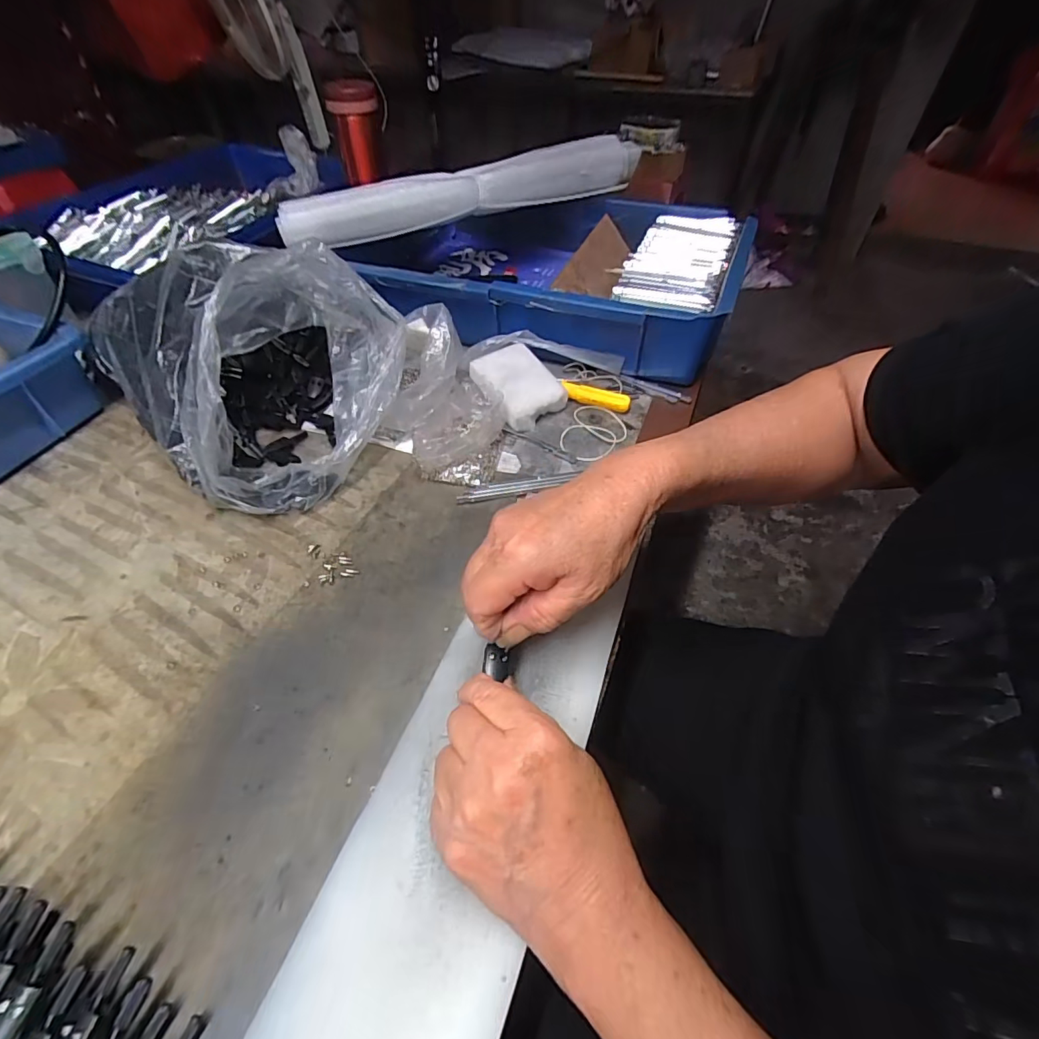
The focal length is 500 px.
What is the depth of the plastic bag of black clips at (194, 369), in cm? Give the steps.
Endpoints: (91, 349), (404, 349)
Actual span: about 26.7 cm
Span in pixels = 404 - 91 = 313 px
Distance from the camera = focal length * actual span / span in pixels = 500 * 26.7 / 313 = 42.7 cm
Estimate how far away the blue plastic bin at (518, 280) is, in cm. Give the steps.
Endpoints: (340, 251), (722, 328)
Actual span: about 45.0 cm
Span in pixels = sqrt((722 - 340)^2 + (328 - 251)^2) = 390 px
Distance from the camera = focal length * actual span / span in pixels = 500 * 45.0 / 390 = 57.7 cm
